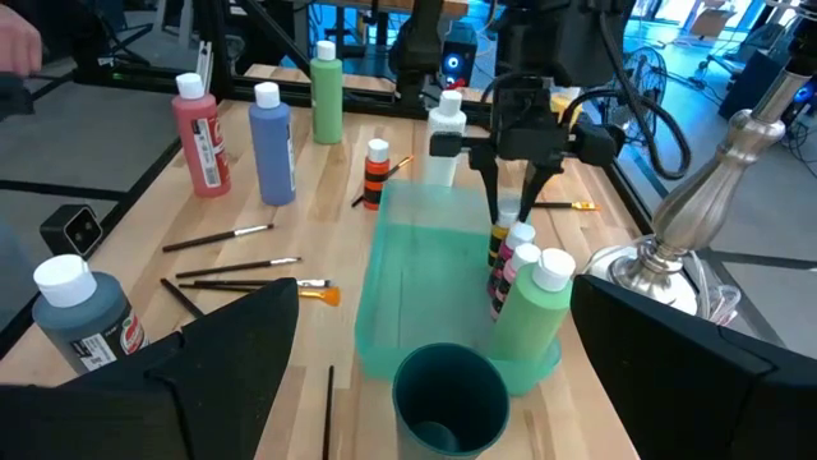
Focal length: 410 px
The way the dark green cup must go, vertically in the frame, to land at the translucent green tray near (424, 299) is up.
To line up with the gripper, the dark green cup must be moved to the left in this image.
